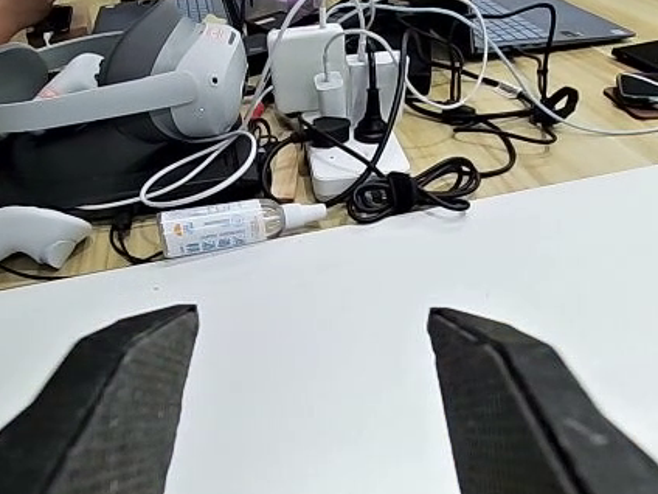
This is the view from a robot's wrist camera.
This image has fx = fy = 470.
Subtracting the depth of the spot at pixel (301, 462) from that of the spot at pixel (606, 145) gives 10.5 inches.
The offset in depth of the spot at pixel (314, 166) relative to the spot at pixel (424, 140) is -3.4 inches.
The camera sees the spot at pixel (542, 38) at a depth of 29.0 inches.
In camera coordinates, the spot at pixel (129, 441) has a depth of 2.5 inches.
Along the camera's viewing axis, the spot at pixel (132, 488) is 2.6 inches out.
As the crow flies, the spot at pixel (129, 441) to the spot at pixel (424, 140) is 20.7 inches.
